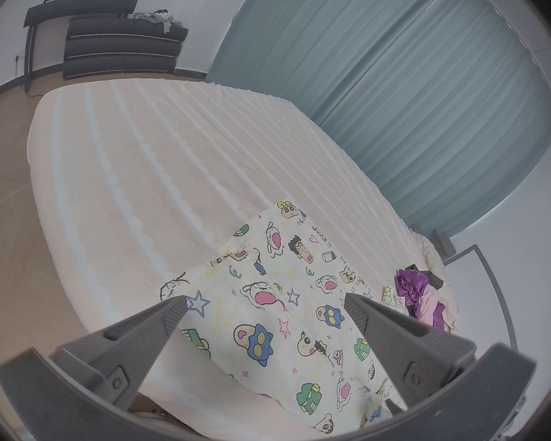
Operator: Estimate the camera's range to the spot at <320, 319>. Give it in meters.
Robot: about 0.255 meters
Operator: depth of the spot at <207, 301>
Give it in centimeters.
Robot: about 16.4 centimeters
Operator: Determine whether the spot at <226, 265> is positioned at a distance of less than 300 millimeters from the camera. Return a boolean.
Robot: true
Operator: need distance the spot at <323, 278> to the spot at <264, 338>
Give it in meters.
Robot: about 0.176 meters
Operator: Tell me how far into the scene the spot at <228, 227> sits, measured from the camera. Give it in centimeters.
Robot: about 25.6 centimeters
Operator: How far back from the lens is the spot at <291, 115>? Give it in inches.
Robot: about 35.4 inches
